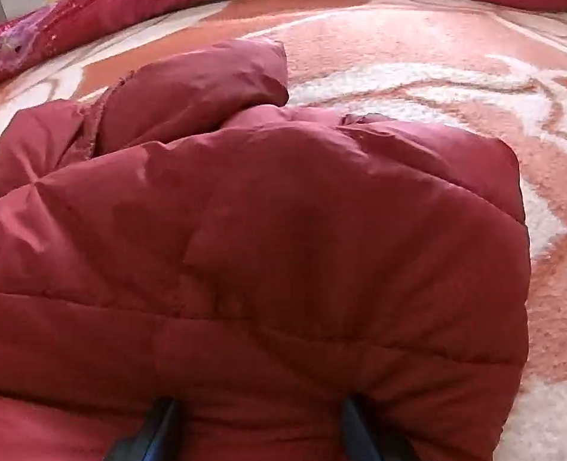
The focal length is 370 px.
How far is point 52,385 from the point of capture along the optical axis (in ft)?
0.311

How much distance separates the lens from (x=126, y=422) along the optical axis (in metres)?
0.096

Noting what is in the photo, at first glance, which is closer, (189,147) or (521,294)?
(521,294)

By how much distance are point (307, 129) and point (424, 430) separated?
8.7 centimetres

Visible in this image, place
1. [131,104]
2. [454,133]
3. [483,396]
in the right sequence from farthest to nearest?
[131,104] → [454,133] → [483,396]

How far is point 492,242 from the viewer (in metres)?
0.085

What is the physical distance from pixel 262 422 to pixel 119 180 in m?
0.087

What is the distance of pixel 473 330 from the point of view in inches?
3.27

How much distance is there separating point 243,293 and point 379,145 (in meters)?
0.054

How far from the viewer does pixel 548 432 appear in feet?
0.317

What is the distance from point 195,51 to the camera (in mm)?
221

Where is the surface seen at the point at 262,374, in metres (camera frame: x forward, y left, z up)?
(0.095, 0.005, -0.039)

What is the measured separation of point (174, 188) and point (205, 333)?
0.140ft

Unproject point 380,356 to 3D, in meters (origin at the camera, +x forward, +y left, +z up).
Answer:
(0.090, -0.026, -0.032)

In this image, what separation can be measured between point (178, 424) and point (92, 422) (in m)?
0.030

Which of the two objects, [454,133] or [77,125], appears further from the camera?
[77,125]

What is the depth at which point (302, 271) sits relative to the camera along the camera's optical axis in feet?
0.309

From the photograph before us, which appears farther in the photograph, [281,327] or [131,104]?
[131,104]

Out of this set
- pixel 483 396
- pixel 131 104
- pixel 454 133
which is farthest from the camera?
pixel 131 104

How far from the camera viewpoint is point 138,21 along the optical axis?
629 mm

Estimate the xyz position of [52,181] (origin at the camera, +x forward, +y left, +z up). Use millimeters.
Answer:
(119, 86, 23)

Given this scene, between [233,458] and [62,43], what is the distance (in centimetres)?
85.4

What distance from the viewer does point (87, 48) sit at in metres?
0.588
